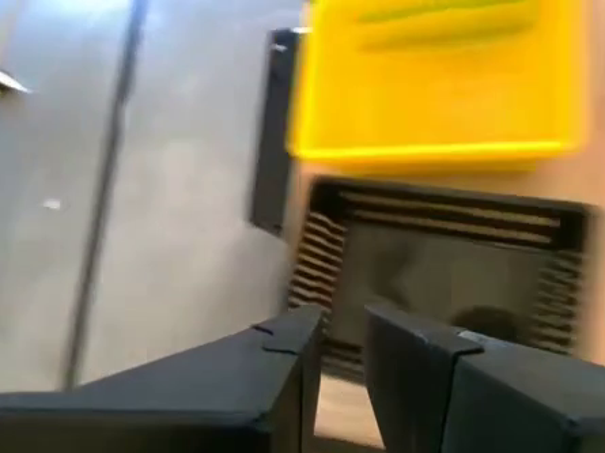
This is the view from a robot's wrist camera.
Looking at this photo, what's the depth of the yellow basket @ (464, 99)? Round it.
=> about 30 cm
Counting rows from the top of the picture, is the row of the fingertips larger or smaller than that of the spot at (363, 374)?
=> smaller
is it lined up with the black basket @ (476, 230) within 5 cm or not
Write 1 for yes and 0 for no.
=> 0
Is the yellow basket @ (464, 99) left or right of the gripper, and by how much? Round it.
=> right by 10 cm
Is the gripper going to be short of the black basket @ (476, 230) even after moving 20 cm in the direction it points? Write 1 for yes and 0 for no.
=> 0
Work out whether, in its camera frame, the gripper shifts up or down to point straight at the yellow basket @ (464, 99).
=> up
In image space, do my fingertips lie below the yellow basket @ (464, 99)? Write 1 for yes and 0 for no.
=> 1
